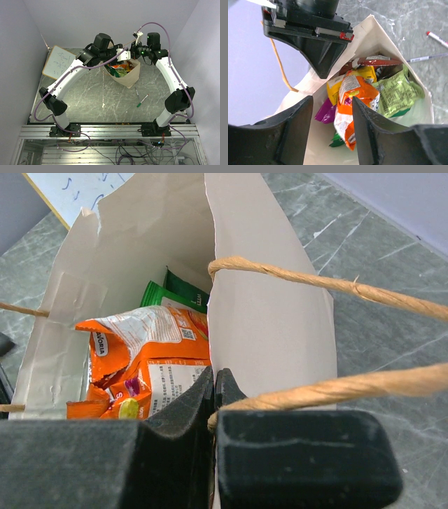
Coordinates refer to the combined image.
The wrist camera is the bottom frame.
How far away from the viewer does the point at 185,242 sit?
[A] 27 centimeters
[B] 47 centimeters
[A]
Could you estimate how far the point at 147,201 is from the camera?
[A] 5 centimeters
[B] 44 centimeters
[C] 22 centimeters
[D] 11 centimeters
[C]
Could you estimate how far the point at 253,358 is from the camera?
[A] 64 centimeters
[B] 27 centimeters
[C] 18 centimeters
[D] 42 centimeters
[C]
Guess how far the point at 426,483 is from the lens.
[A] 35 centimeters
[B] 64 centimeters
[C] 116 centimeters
[A]
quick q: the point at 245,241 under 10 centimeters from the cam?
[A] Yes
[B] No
[B]
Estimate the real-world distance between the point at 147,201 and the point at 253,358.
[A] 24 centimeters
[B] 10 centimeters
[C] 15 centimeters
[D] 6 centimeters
[C]
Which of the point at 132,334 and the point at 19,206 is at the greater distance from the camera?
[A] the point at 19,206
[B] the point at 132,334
[A]
